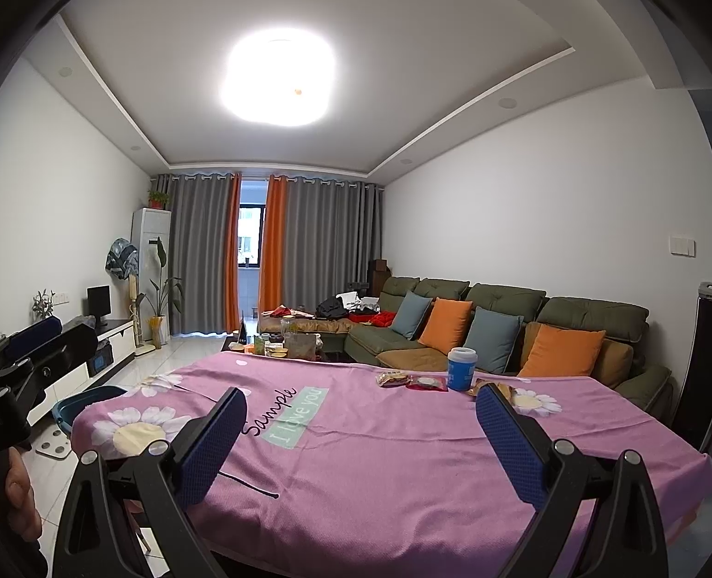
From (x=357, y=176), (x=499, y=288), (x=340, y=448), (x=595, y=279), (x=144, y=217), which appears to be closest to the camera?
(x=340, y=448)

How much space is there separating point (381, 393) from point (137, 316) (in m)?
3.579

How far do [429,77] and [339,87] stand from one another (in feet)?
2.554

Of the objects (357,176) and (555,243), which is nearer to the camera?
(555,243)

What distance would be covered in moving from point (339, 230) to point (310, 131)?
1824mm

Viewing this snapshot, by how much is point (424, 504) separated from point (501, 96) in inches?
101.90

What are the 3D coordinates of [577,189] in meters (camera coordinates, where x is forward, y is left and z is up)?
(1.478, -1.572, 0.757)

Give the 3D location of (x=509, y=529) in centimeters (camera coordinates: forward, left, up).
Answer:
(15.8, -14.1, -21.6)

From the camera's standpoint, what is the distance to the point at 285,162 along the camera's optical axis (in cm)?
374.9

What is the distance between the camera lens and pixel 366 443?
333 mm

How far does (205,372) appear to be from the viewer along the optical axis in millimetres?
509

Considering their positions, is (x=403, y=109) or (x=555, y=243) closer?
(x=555, y=243)

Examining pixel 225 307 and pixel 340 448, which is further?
pixel 225 307

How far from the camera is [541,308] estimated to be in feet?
5.751

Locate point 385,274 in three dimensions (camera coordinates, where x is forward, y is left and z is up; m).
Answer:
(4.378, -0.449, 0.226)

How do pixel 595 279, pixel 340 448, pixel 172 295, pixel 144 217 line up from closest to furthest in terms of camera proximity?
pixel 340 448
pixel 595 279
pixel 144 217
pixel 172 295

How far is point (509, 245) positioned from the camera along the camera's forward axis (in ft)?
7.101

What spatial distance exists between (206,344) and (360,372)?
3338 mm

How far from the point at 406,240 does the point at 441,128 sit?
5.578 feet

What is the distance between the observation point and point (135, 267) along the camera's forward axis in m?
2.746

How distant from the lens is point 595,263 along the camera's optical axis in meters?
1.375

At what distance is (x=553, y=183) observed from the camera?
1681mm

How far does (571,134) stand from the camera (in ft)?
4.724
